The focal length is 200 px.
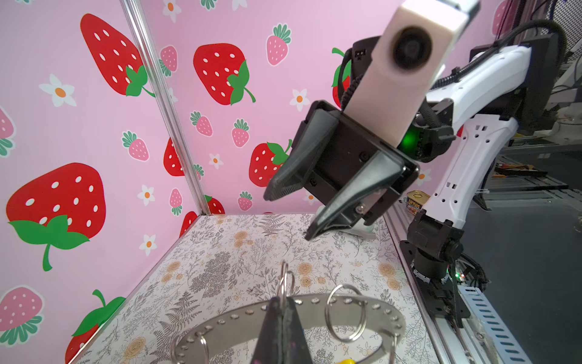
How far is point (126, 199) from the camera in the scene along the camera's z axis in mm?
598

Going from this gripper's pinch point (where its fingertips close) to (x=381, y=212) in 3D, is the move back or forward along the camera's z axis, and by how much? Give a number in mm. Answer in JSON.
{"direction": "forward", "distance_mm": 88}

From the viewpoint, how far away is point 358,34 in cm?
54.1

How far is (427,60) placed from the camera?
4.48 inches

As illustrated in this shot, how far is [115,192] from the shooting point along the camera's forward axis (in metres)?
0.566

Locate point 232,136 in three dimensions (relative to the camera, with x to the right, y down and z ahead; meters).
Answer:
(-0.182, -0.188, 0.746)

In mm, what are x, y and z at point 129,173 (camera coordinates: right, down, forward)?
(-459, -52, 609)

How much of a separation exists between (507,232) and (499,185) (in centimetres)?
27.5

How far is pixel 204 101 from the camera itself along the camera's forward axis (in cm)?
70.9

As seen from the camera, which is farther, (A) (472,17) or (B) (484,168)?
(B) (484,168)

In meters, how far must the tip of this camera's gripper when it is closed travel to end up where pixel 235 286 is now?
0.492

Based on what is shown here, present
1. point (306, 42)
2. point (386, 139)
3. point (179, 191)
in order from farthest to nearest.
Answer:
1. point (179, 191)
2. point (306, 42)
3. point (386, 139)

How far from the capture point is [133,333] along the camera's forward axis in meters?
0.467

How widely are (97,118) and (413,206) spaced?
94.6cm

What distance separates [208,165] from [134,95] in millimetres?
310

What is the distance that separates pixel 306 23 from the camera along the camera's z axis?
551mm

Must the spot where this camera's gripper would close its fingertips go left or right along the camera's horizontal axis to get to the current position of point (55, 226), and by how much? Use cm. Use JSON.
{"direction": "left", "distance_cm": 49.5}

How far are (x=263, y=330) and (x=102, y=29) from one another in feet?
2.675

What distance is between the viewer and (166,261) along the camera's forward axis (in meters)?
0.657

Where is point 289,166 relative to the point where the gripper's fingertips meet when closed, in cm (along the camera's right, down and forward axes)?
(0.6, -6.6, 3.8)

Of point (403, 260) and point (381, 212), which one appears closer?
point (381, 212)

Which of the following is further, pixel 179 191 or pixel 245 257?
pixel 179 191

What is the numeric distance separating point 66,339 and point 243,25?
846 millimetres

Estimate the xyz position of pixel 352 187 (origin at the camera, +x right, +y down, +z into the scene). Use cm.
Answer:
(4.5, -0.2, 13.0)

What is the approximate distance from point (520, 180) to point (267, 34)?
0.989 meters

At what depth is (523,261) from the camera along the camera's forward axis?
1.545 feet

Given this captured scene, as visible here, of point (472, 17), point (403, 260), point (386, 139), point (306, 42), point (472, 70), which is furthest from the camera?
point (306, 42)
